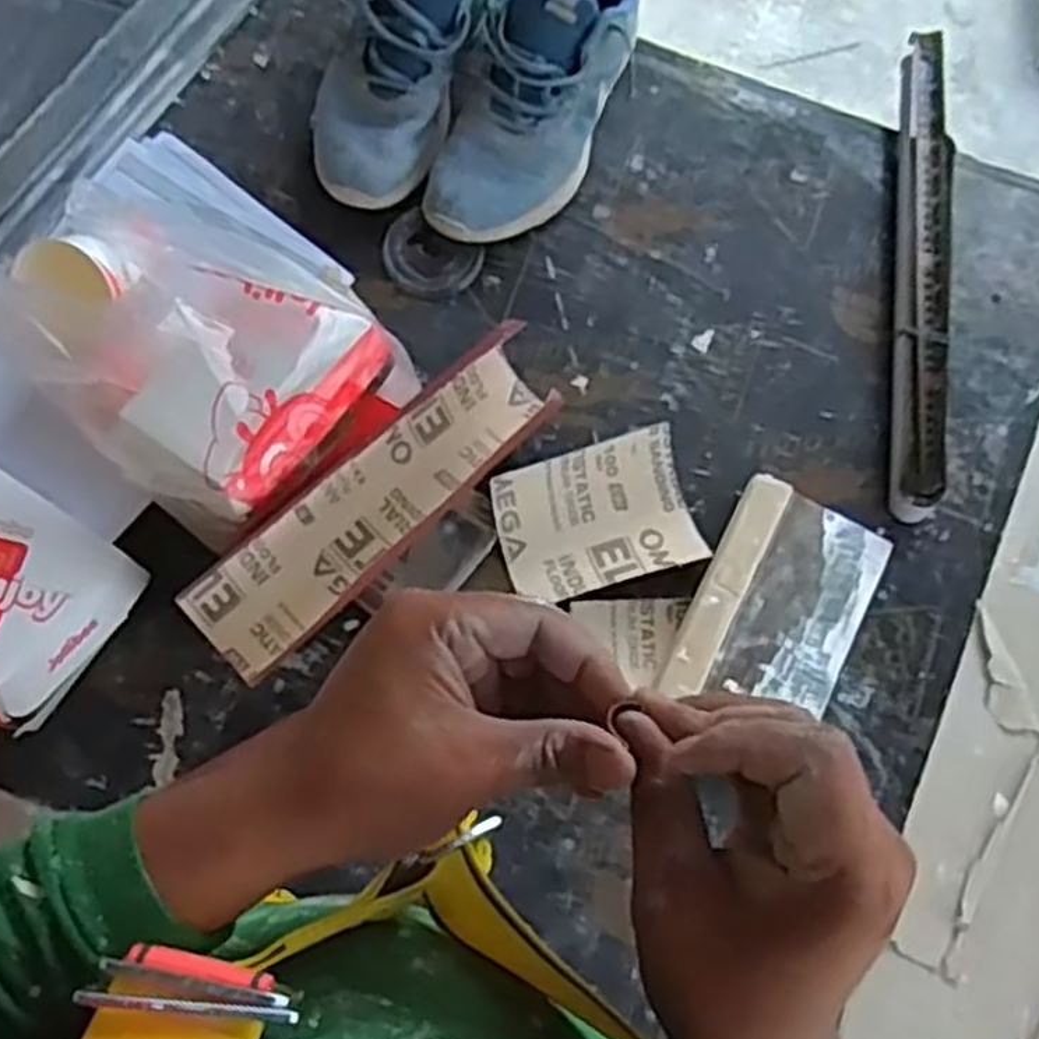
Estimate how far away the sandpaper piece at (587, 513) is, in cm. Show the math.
Endpoints: (498, 549), (681, 490)
Actual size ≈ 14.3 cm
Apparent size = √((681 - 498)² + (549 - 490)²) = 192 px
Focal length ≈ 1010 px
Distance = focal length · actual size / apparent size = 1010 · 14.3 / 192 = 75.2 cm
